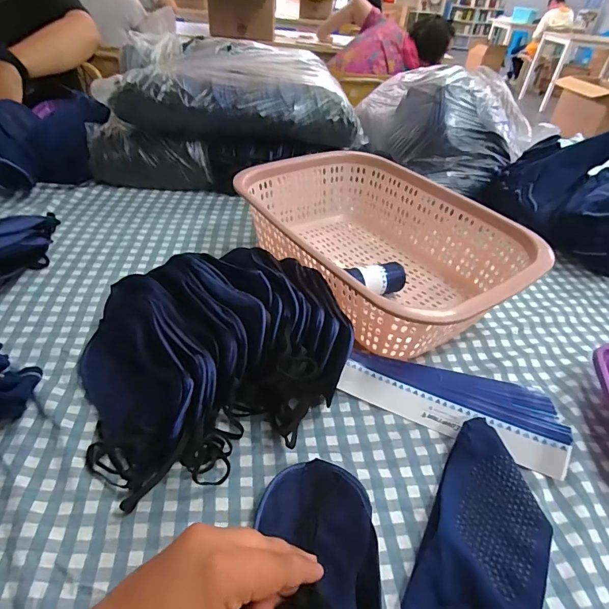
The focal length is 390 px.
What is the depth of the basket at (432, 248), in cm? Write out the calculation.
Opposite edges: (233, 179), (493, 308)
Actual size ≈ 39.1 cm
Size in the image = √((493 - 233)² + (308 - 179)²) = 290 px
Distance = focal length × actual size / size in the image = 390 × 39.1 / 290 = 52.6 cm
